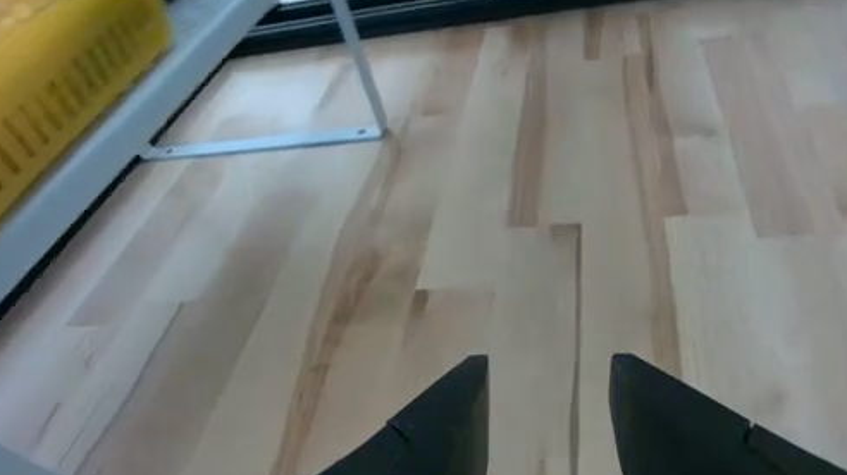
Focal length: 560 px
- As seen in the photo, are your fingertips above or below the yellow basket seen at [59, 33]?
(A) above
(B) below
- B
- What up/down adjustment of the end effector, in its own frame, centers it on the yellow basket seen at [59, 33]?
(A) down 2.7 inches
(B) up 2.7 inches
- B
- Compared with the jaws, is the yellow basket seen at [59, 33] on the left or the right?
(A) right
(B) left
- B
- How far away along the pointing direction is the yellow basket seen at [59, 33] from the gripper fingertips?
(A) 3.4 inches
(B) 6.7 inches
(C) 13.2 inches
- A
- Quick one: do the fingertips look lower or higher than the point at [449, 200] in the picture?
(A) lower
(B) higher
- A
